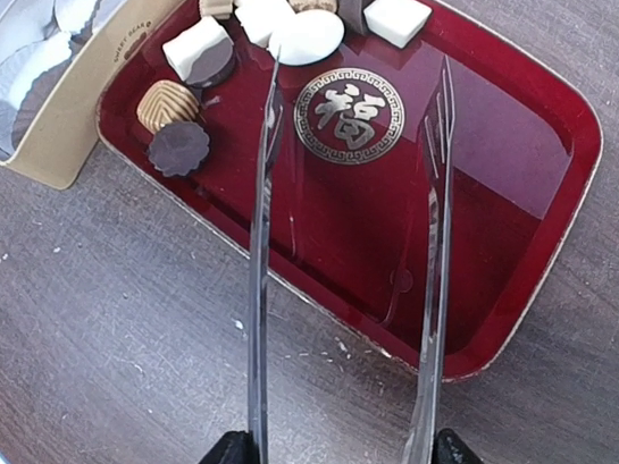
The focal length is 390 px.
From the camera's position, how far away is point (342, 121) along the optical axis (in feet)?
0.611

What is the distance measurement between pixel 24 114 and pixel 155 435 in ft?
0.650

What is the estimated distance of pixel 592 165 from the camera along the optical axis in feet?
0.499

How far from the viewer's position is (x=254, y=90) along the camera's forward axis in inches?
7.65

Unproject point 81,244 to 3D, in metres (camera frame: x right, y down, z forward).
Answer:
(-0.129, 0.006, 0.192)

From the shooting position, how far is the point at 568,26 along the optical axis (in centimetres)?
18.8

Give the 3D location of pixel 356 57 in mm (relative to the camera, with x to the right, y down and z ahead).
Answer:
(24, -94, 192)

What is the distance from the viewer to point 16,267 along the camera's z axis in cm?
19.5

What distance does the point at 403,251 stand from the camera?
173 mm

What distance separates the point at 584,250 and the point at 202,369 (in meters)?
0.203

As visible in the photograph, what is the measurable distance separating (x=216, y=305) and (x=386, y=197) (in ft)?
0.313

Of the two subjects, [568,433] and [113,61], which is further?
[113,61]

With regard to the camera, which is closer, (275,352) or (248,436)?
(248,436)

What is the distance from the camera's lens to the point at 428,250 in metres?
0.172

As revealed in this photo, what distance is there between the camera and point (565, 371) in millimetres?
155

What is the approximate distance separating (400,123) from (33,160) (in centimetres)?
19.0

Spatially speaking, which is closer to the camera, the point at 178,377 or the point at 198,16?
the point at 178,377
